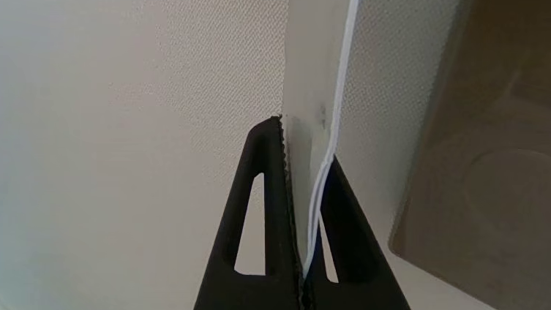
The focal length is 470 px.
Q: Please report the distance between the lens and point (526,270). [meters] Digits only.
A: 0.169
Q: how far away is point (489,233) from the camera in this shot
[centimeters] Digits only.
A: 17.0
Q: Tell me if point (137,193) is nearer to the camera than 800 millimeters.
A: Yes
